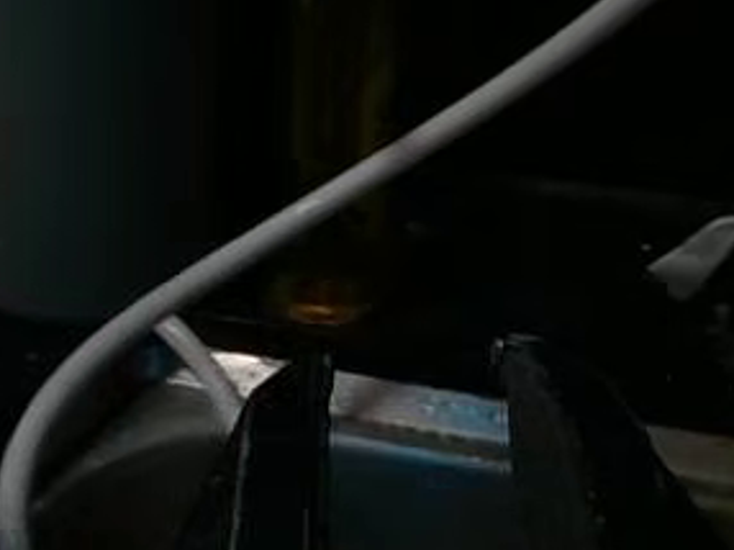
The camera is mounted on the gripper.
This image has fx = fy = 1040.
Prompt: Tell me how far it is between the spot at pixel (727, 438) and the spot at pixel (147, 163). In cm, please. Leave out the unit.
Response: 25.9

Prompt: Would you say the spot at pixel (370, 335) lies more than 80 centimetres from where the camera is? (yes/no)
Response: no

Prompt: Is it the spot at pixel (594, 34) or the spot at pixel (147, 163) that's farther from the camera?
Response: spot at pixel (147, 163)

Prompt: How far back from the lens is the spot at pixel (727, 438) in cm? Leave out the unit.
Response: 41.4

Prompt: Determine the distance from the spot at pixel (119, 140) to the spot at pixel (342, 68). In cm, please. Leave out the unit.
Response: 9.6

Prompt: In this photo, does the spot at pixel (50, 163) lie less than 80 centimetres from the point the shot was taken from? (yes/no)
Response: yes

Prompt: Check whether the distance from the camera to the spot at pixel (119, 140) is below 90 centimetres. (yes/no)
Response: yes

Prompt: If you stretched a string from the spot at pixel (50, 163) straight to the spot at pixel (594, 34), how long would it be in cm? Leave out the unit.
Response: 22.1

